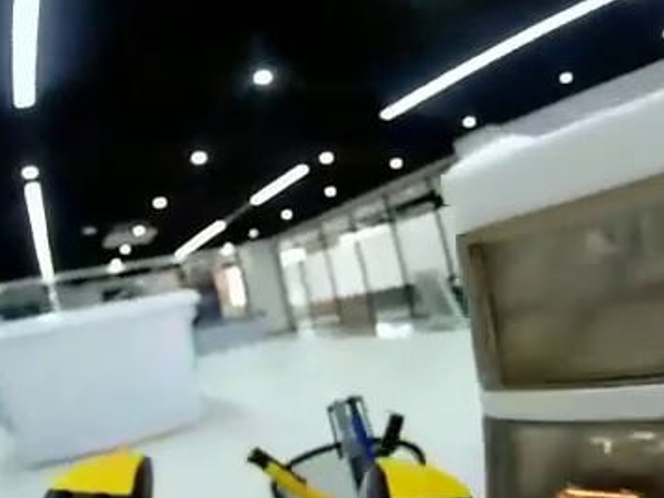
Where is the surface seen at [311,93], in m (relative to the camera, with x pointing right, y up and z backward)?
(-0.156, 1.486, -3.565)

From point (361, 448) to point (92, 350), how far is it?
498 millimetres

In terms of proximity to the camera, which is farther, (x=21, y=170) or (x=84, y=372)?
(x=21, y=170)

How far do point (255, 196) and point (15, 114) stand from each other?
11.151 feet

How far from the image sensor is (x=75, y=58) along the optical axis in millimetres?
2011

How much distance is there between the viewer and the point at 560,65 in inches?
151.20

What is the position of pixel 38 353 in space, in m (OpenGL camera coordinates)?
(-0.442, -0.156, -0.461)

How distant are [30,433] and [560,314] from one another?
68.8 centimetres

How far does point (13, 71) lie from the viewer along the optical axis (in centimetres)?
157.9

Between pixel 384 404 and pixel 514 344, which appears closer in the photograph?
pixel 514 344

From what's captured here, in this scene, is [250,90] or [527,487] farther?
[250,90]

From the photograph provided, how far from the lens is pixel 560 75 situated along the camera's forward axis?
404.6 centimetres

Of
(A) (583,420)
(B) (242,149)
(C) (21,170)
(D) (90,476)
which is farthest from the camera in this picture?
(B) (242,149)

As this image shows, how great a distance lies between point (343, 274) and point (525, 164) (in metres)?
5.61

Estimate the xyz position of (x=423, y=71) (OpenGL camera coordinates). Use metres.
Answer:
(0.951, 1.751, -3.565)

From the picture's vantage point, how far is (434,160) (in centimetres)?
553.4

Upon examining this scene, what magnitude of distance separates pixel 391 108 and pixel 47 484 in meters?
4.35

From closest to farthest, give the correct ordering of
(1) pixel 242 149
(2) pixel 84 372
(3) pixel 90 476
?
(3) pixel 90 476, (2) pixel 84 372, (1) pixel 242 149

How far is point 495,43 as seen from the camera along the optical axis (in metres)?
3.15

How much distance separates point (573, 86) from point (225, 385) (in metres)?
5.57

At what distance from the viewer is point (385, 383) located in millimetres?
687

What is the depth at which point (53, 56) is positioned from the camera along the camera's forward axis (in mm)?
1877

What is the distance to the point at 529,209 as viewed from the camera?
117mm
